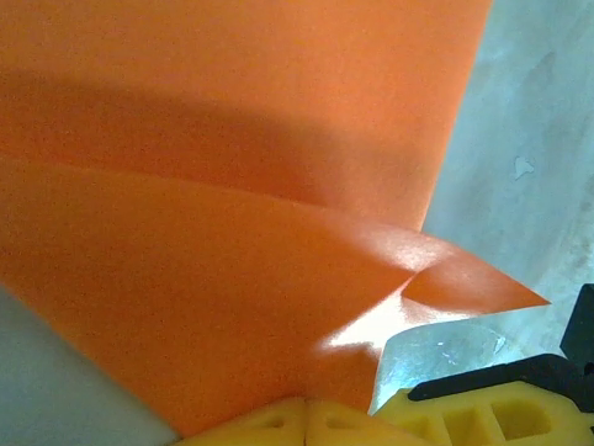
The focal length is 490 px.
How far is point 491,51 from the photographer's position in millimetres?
105

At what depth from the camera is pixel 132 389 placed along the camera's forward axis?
0.06 metres

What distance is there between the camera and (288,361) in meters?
0.08

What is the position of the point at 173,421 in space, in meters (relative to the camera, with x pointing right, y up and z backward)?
(-0.018, -0.029, -0.070)

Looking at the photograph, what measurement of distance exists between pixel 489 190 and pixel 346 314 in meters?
0.06

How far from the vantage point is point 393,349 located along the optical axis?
116 mm

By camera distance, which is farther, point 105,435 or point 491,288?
point 491,288

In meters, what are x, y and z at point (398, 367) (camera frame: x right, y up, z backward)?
(0.026, -0.037, -0.121)

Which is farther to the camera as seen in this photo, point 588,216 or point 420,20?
point 588,216

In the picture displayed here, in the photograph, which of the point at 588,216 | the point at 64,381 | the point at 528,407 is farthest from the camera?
the point at 588,216

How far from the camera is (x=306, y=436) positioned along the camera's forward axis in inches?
2.88

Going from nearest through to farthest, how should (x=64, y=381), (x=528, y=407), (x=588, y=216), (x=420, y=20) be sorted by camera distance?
1. (x=64, y=381)
2. (x=420, y=20)
3. (x=528, y=407)
4. (x=588, y=216)

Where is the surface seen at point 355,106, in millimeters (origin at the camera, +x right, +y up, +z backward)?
(9, 18, -77)

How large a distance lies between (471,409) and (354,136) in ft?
0.22

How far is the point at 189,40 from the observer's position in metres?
0.05

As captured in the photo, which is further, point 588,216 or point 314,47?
point 588,216

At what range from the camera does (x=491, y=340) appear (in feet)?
0.55

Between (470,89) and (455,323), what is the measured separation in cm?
6.8

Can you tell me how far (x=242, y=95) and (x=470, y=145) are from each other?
68 millimetres

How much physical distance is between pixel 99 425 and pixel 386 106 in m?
0.07

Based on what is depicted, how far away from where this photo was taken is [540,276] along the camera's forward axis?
18.8 centimetres

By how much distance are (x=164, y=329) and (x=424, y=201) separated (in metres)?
0.06

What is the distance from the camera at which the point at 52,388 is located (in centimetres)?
5.6
